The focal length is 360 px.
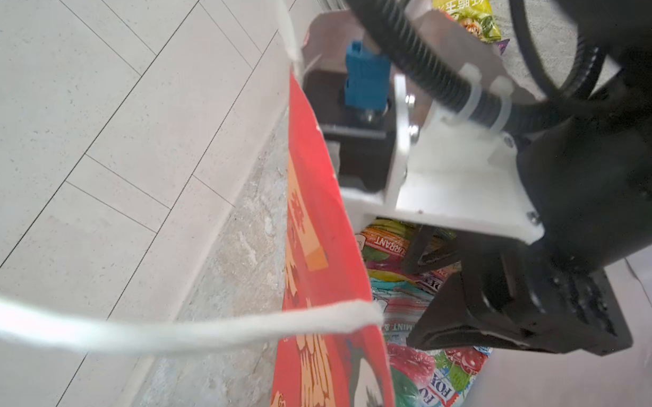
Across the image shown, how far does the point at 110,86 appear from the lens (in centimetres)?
51.9

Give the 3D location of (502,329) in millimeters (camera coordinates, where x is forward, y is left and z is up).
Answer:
(132, -71, -48)

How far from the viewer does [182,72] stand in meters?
0.589

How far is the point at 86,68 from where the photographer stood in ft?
1.643

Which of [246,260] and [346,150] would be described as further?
[246,260]

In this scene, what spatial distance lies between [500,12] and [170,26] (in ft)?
1.626

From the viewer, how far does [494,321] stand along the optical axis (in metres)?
0.130

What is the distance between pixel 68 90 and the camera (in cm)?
48.7

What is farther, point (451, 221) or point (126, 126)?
point (126, 126)

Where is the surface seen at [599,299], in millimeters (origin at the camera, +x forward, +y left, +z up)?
(128, -112, -37)

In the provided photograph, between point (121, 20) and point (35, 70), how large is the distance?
12.2cm

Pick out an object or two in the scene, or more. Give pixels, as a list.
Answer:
- paper bag [318,214]

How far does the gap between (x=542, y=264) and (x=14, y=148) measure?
0.533m

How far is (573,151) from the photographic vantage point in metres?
0.116

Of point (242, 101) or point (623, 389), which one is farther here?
point (242, 101)

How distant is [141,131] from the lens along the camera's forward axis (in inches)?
21.53

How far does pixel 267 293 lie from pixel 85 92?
0.323m

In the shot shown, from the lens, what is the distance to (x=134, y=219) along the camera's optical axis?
1.765ft
